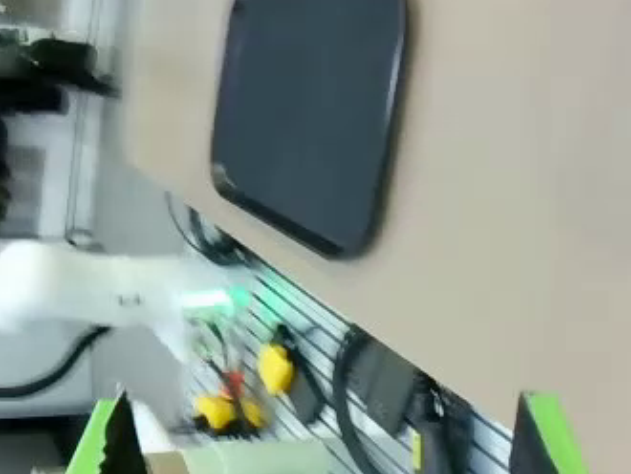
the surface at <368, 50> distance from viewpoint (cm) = 59
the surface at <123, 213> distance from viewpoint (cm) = 393
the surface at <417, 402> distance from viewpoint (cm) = 74
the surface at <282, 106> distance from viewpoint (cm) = 72
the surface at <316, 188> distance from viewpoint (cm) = 67
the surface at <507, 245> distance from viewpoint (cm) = 47
